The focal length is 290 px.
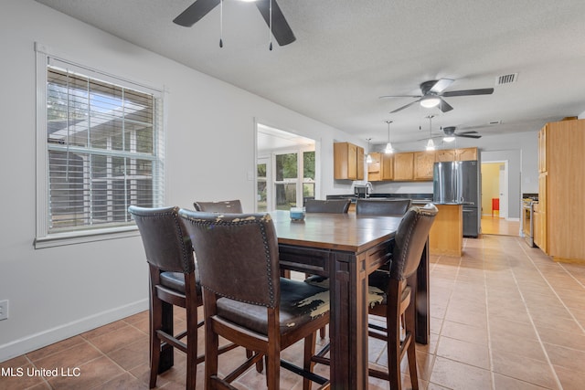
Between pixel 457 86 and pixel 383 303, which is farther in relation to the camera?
pixel 457 86

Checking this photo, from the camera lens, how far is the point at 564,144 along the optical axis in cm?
395

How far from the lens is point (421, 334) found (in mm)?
1962

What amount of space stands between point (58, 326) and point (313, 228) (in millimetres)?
2025

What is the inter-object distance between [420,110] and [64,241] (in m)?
4.68

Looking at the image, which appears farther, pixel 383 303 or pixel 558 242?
pixel 558 242

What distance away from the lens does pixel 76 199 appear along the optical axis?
2229mm

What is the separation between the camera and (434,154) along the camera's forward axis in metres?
6.87

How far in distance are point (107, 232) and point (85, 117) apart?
926 millimetres

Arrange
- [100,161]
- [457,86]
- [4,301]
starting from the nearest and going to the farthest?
[4,301] → [100,161] → [457,86]

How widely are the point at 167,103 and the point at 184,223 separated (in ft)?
6.68

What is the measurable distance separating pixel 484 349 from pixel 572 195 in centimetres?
339

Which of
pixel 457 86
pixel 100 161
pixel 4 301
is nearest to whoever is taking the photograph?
pixel 4 301

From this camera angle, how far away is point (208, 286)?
1.14m

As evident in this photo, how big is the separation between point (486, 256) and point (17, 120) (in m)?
5.62

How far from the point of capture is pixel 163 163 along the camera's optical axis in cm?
276

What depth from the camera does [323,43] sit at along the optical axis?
8.23ft

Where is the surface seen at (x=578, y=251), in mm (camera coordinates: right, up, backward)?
(3823, -759, -3871)

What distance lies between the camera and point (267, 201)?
23.3ft

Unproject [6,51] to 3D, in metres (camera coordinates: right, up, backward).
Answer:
(-1.84, 0.92, -1.86)

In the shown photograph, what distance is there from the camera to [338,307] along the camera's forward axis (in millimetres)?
1066

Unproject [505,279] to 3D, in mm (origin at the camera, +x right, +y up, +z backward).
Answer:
(2449, -965, -3318)

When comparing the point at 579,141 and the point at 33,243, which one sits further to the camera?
the point at 579,141
